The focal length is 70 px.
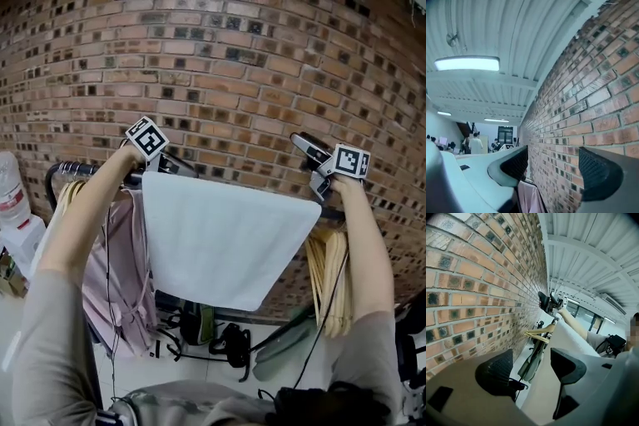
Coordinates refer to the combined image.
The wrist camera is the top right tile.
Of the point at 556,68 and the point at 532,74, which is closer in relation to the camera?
the point at 556,68

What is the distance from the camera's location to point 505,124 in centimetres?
423.2

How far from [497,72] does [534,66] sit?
77.6cm

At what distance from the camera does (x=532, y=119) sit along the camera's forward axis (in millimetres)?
1456

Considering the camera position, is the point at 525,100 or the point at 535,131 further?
the point at 525,100

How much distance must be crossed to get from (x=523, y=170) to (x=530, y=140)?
1524 mm

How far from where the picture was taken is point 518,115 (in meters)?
4.056

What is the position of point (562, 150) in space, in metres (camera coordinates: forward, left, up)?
(0.434, -0.197, -0.317)

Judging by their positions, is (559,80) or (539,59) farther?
(539,59)

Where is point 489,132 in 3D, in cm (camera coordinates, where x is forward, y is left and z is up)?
(562.7, 354.5, -196.3)

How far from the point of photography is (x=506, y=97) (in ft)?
7.889

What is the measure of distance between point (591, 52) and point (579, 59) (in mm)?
104

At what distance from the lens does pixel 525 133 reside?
2178 mm

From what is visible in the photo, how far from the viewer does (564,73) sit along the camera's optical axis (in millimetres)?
546

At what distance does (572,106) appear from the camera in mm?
404

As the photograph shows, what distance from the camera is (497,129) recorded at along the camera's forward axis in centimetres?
585.1

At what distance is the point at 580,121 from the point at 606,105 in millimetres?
160
